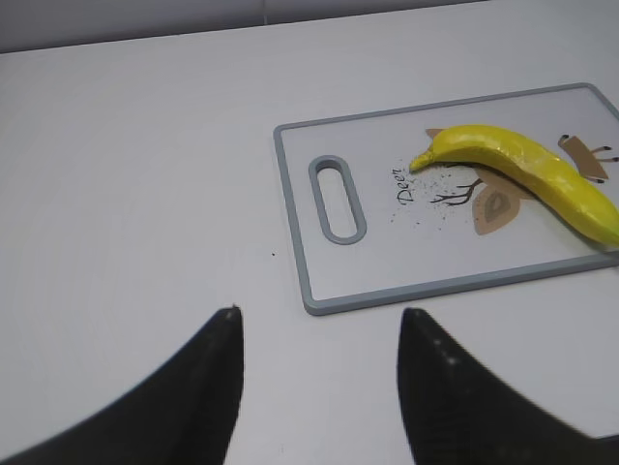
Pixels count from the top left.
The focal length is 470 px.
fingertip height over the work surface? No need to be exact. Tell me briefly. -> The tips are 9 inches up.
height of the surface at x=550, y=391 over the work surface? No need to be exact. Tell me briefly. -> Its height is 0 inches.
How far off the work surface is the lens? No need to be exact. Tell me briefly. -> It's 13 inches up.
